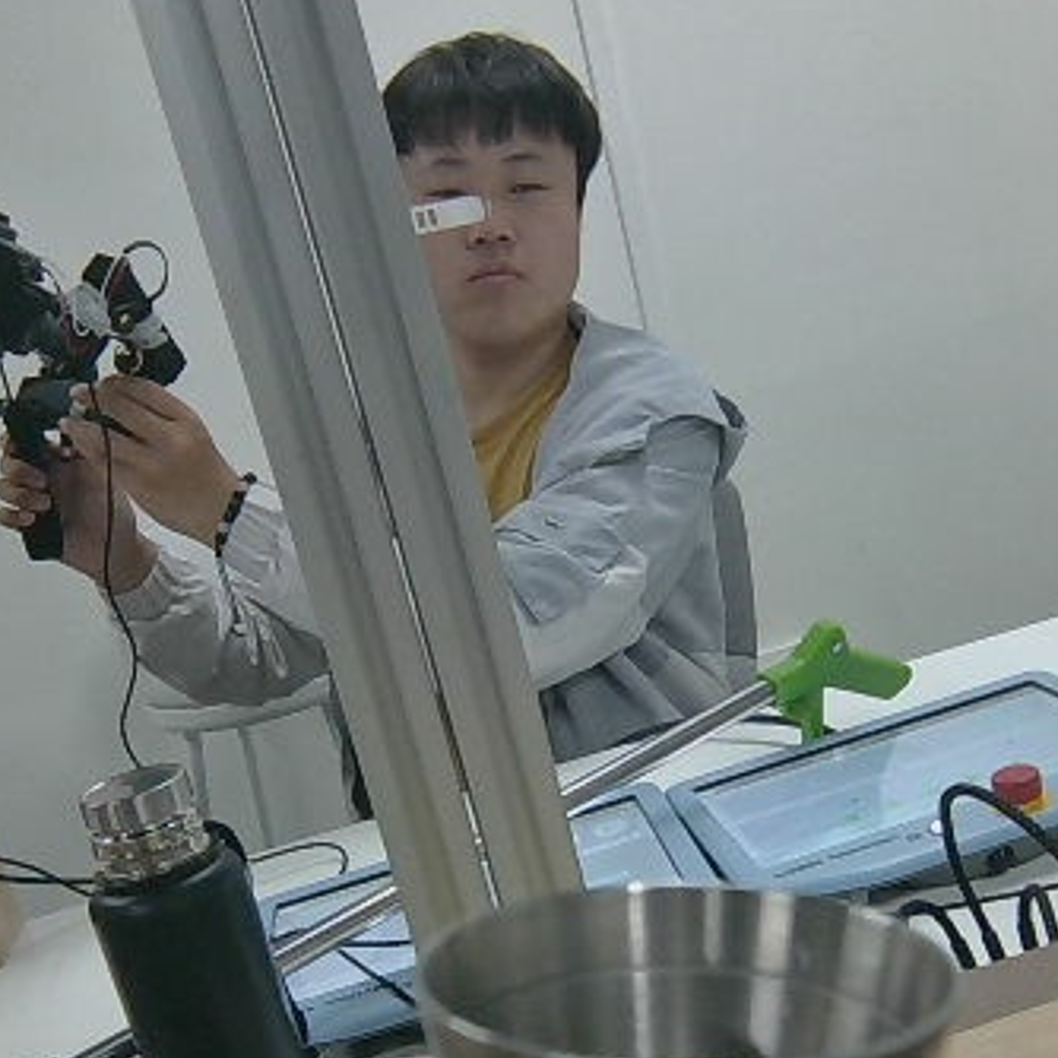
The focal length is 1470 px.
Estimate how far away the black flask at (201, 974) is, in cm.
63.1
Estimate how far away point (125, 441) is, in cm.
108.5
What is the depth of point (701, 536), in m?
1.292
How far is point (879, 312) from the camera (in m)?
2.478
